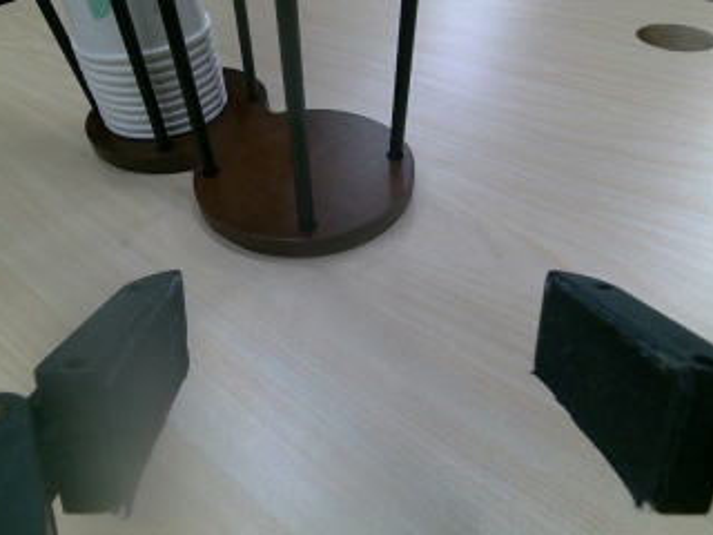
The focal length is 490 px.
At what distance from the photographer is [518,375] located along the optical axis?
16.8 cm

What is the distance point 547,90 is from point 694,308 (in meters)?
0.170

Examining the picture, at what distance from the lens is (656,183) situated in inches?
9.43

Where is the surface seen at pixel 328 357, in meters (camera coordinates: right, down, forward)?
(-0.010, 0.032, 0.173)

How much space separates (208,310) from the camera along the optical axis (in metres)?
0.187

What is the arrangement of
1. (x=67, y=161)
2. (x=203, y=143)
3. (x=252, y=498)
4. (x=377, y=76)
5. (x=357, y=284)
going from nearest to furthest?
1. (x=252, y=498)
2. (x=357, y=284)
3. (x=203, y=143)
4. (x=67, y=161)
5. (x=377, y=76)

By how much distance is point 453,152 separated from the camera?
0.260 m

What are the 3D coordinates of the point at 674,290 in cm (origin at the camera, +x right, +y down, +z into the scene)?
(12.1, 0.9, 19.3)

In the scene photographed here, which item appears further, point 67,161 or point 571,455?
point 67,161

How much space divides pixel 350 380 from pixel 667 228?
155 mm

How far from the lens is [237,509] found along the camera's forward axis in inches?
5.40

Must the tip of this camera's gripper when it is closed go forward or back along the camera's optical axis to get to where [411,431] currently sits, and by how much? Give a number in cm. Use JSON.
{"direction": "forward", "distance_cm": 4.2}

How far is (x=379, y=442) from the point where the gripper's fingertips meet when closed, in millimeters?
61

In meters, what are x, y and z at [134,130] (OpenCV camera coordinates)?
(-0.118, -0.073, 0.248)

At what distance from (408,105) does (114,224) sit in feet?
0.590

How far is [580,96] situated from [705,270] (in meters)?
0.141

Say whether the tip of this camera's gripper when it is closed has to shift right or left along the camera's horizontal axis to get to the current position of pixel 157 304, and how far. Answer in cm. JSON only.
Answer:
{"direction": "left", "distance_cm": 3.0}

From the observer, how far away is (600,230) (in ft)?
0.713

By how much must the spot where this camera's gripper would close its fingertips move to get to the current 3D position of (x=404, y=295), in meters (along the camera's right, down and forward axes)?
(0.018, 0.002, 0.080)

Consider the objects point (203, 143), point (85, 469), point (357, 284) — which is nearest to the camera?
point (85, 469)

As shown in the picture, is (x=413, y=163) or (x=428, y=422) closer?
(x=428, y=422)

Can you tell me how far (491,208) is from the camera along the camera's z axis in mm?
228

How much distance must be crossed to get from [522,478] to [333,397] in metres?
0.061

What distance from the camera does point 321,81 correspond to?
319mm

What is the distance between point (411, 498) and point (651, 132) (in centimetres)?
23.6

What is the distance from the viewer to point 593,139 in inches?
10.48

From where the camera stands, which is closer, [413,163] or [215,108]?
[413,163]
